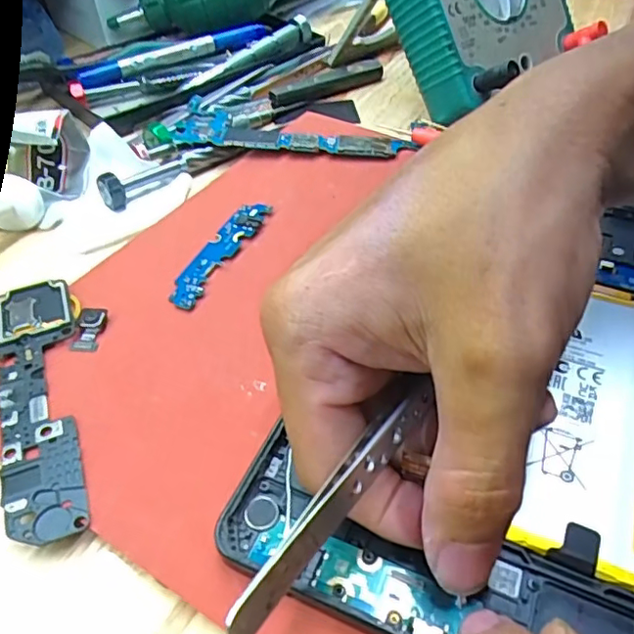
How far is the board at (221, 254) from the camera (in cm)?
25.4
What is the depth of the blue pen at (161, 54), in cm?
38.6
